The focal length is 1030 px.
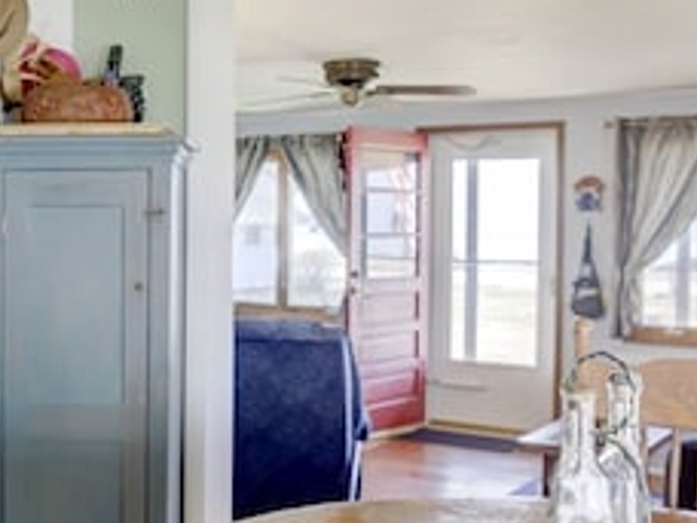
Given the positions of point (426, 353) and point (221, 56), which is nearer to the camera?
point (221, 56)

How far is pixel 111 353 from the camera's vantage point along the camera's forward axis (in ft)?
9.04

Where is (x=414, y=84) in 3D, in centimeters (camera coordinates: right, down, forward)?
(39, -112, 663)

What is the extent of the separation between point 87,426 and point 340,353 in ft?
5.04

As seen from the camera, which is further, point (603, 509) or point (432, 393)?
point (432, 393)

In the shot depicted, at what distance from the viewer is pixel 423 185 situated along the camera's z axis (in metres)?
7.68

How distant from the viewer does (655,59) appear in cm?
586

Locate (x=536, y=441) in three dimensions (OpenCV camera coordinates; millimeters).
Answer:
(795, 790, 4788)

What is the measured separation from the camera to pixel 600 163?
7.25 metres

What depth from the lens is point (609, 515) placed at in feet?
3.52

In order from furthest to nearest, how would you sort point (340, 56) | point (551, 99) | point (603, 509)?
point (551, 99), point (340, 56), point (603, 509)

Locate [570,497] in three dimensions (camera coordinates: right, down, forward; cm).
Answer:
(21, 23, 108)

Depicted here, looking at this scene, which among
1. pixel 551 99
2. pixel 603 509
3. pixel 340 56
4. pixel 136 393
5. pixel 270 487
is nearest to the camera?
pixel 603 509

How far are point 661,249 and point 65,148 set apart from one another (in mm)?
5147

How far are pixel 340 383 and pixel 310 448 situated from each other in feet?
0.95

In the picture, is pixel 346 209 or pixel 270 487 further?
pixel 346 209

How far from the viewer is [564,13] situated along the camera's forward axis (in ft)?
15.4

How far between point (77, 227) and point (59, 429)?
0.56 metres

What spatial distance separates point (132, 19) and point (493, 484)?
367 centimetres

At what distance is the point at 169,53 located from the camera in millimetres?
3084

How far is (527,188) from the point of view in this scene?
749 centimetres

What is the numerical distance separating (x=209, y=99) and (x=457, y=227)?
186 inches

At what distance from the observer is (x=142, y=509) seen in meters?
2.76
